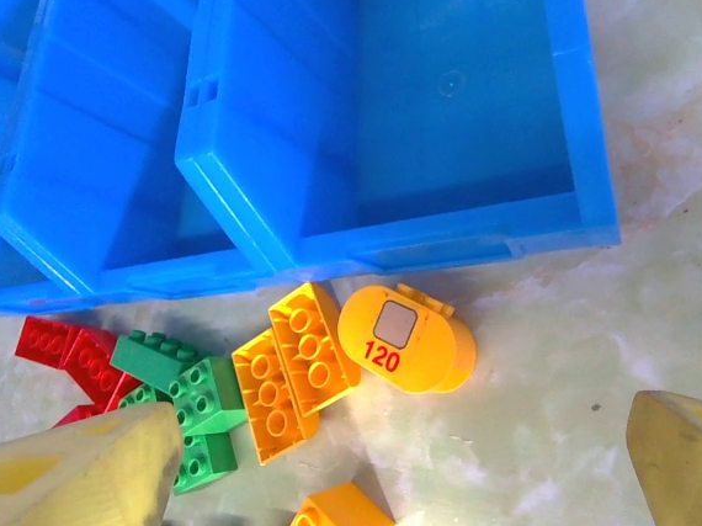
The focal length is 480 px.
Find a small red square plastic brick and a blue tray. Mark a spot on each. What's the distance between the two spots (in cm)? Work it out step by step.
Small red square plastic brick: at (47, 339), depth: about 36.3 cm
Blue tray: at (392, 115), depth: about 29.3 cm
Gap across the image: about 30.6 cm
Depth gap = 36.3 - 29.3 = 7.0 cm
Straight-line distance = sqrt(gap across the image^2 + depth gap^2) = sqrt(30.6^2 + 7.0^2) = 31.4 cm
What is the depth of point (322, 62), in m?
0.275
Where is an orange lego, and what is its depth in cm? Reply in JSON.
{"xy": [280, 428], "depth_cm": 25.3}
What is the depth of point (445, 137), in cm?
27.3
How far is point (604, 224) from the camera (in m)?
0.170
